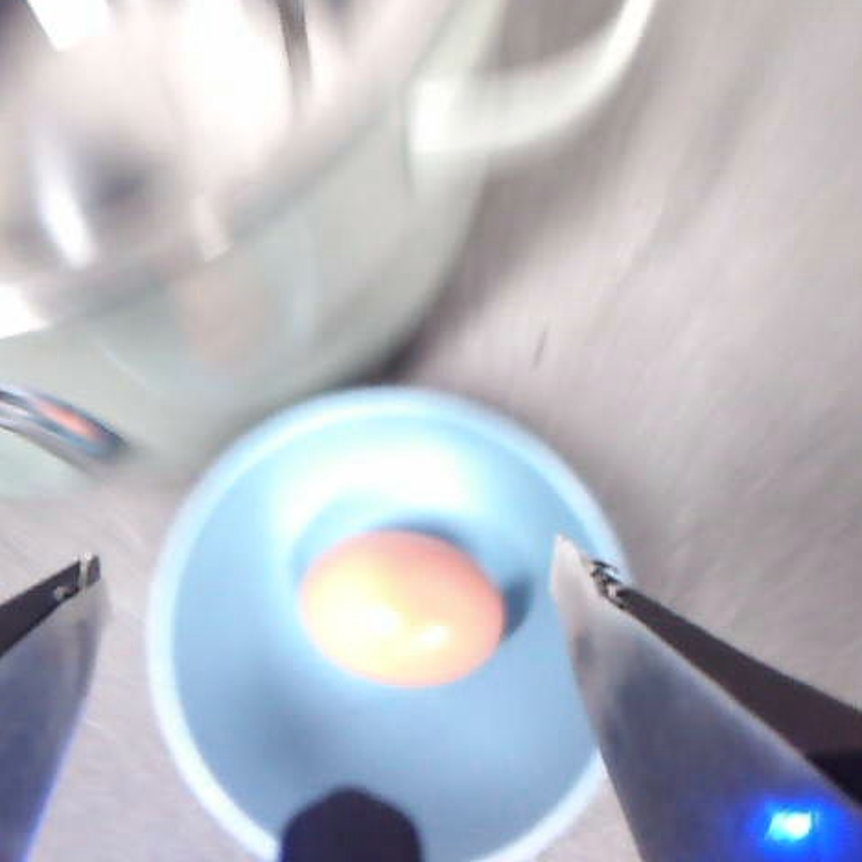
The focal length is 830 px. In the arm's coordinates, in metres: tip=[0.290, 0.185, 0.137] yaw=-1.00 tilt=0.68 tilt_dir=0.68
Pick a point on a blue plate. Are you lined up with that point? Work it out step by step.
Blue plate: at (483, 756)
Where the gripper would land, going straight down: (362, 618)
Offset right in the image ~ 0.032 m
Offset up in the image ~ -0.035 m
Image right, in the arm's axes = (cos(yaw), sin(yaw)) = (cos(-1.00), sin(-1.00)) = (0.540, -0.841)
Image up, in the arm's axes = (-sin(yaw), cos(yaw)) = (0.841, 0.540)
Move = offset right * image right + offset up * image up = 0.032 * (0.540, -0.841) + (-0.035) * (0.841, 0.540) = (-0.012, -0.046) m
Goal = tip + move = (0.290, 0.185) + (-0.012, -0.046) = (0.278, 0.139) m
Length of the move = sqrt((-0.012)**2 + (-0.046)**2) = 0.048 m
Lined up (within 0.02 m)? 0.048 >= 0.02, so no
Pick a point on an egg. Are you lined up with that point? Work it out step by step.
Egg: at (398, 605)
Where the gripper would land, going straight down: (362, 618)
Offset right in the image ~ 0.010 m
Offset up in the image ~ 0.003 m
Image right, in the arm's axes = (cos(yaw), sin(yaw)) = (cos(-1.00), sin(-1.00)) = (0.540, -0.841)
Image up, in the arm's axes = (-sin(yaw), cos(yaw)) = (0.841, 0.540)
Move = offset right * image right + offset up * image up = 0.010 * (0.540, -0.841) + 0.003 * (0.841, 0.540) = (0.008, -0.007) m
Goal = tip + move = (0.290, 0.185) + (0.008, -0.007) = (0.298, 0.178) m
Length of the move = sqrt(0.008**2 + (-0.007)**2) = 0.011 m
Lined up (within 0.02 m)? 0.011 < 0.02, so yes
